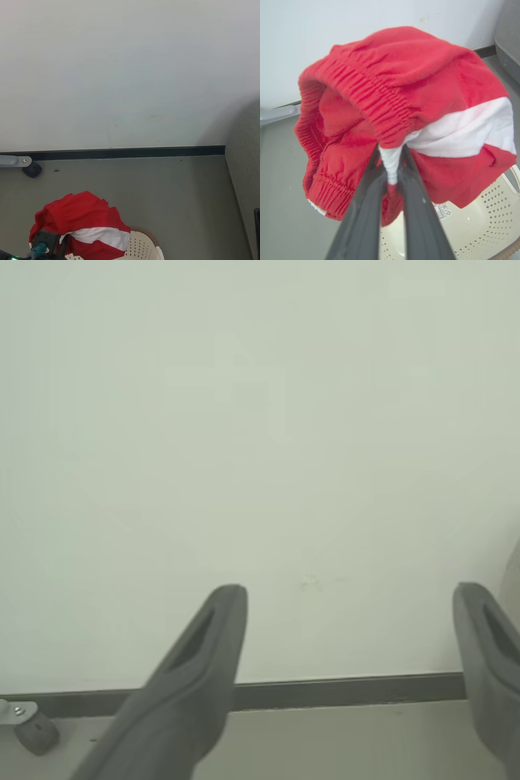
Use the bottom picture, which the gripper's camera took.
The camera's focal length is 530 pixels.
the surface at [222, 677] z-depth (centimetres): 9.3
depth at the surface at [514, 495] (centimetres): 56.0
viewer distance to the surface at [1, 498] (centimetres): 73.8
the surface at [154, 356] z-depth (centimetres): 60.9
